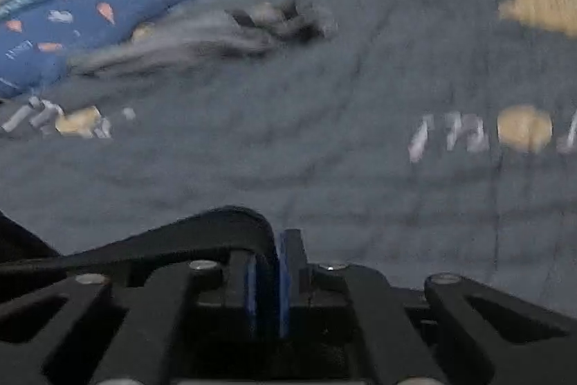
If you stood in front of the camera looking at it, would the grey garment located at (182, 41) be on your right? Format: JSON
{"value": "yes"}

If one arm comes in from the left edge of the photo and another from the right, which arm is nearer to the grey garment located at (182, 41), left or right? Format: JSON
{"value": "left"}

